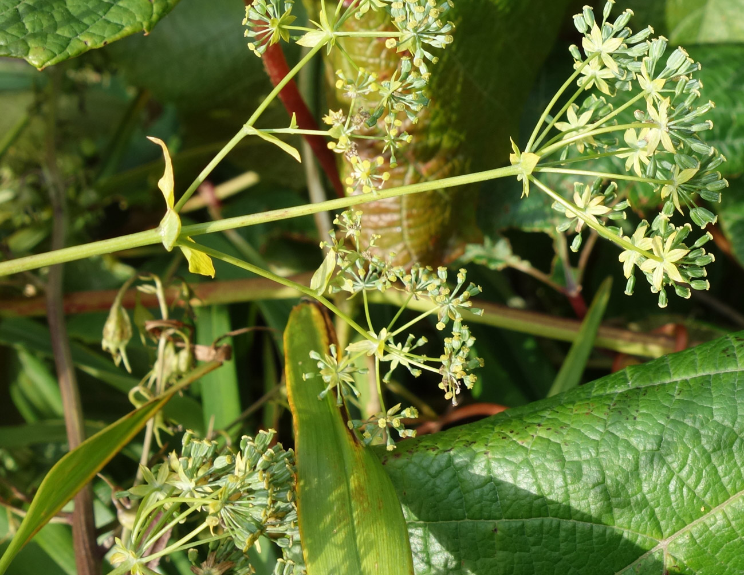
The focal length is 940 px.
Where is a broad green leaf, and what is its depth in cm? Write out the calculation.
Location: (338, 471)
Endpoints: (293, 310), (369, 574)
Apparent size = √((369 − 293)² + (574 − 310)²) = 275 px
Real size ≈ 4.1 cm
Depth = focal length × real size / apparent size = 940 × 4.1 / 275 = 14.0 cm
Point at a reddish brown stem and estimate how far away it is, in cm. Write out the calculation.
Location: (301, 114)
Endpoints: (267, 48), (343, 196)
Apparent size = √((343 − 267)² + (196 − 48)²) = 166 px
Real size ≈ 3.1 cm
Depth = focal length × real size / apparent size = 940 × 3.1 / 166 = 17.6 cm
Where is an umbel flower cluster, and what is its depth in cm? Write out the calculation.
Location: (388, 340)
Endpoints: (359, 213), (413, 433)
Apparent size = √((413 − 359)² + (433 − 213)²) = 227 px
Real size ≈ 3.3 cm
Depth = focal length × real size / apparent size = 940 × 3.3 / 227 = 13.7 cm
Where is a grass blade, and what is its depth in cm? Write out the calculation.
Location: (582, 343)
Endpoints: (549, 396), (610, 278)
Apparent size = √((610 − 549)² + (396 − 278)²) = 133 px
Real size ≈ 2.8 cm
Depth = focal length × real size / apparent size = 940 × 2.8 / 133 = 19.8 cm
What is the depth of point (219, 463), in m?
0.14
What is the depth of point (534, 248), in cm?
23.5
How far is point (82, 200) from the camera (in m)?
0.22
